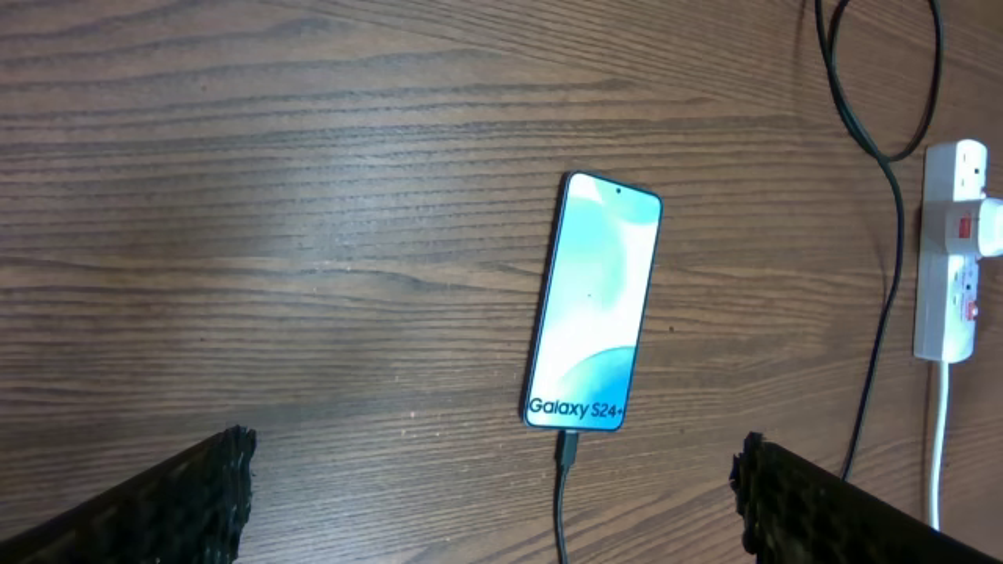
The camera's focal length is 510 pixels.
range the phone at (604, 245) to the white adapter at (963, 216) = 36.4 cm
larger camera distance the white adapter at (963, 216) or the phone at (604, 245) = the white adapter
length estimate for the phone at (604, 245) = 15.6 cm
